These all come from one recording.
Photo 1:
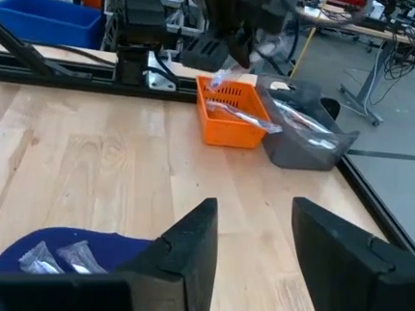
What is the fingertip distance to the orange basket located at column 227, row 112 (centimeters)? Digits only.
44
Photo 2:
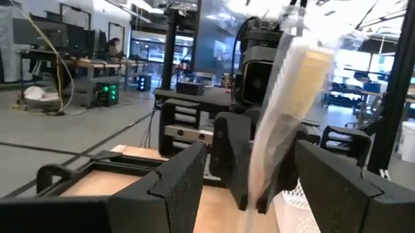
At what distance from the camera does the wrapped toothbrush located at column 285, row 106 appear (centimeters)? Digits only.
10
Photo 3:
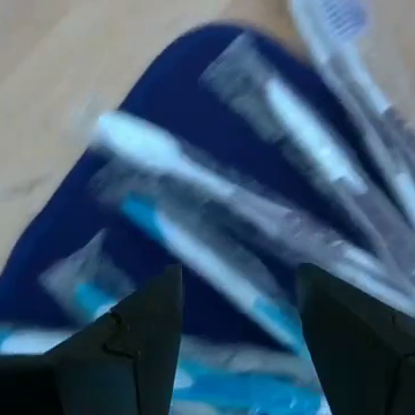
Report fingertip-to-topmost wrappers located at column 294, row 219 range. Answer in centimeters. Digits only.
5
